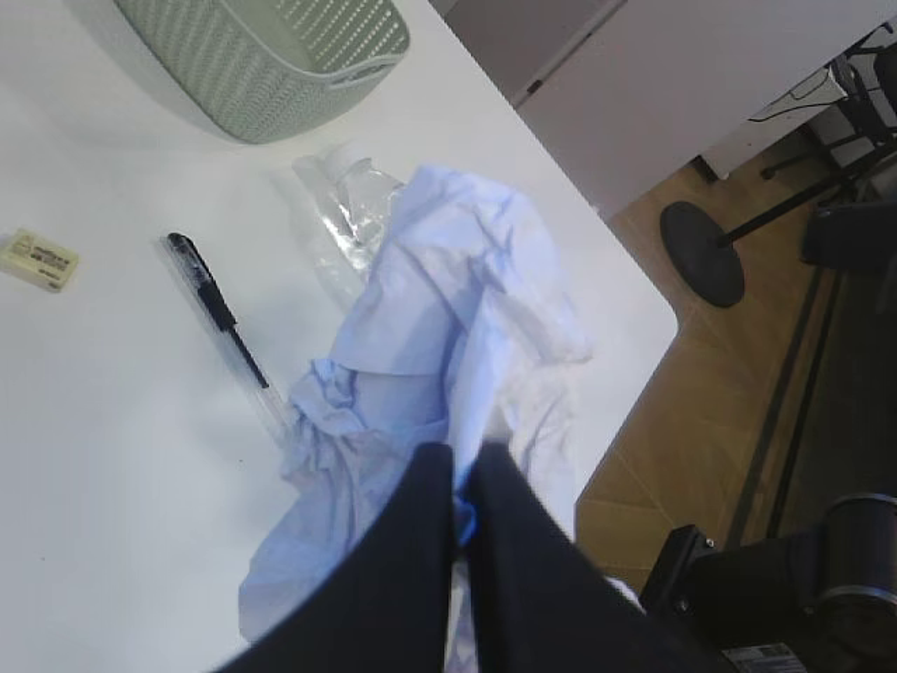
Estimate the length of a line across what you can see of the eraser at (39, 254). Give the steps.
Real span ≈ 2.3 cm
Edge pixels: (28, 280), (45, 240)
Span in pixels = √((45 - 28)² + (280 - 240)²) = 43 px
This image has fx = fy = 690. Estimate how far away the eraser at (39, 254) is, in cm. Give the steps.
Distance from the camera = focal length · real span / span in pixels = 690 · 2.3 / 43 = 36.9 cm
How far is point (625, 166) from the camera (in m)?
1.71
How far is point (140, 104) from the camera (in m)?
0.46
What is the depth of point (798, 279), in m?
2.77
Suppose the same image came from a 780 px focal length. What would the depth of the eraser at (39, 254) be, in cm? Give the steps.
Distance from the camera = focal length · real span / span in pixels = 780 · 2.3 / 43 = 41.7 cm
